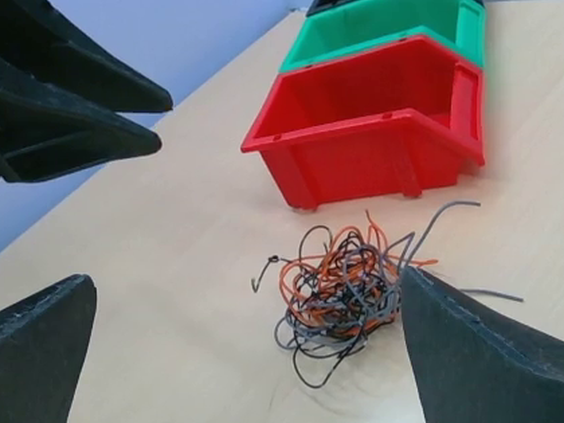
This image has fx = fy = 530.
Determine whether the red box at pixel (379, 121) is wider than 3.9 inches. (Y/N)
Y
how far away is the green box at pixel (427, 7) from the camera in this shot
21.1 inches
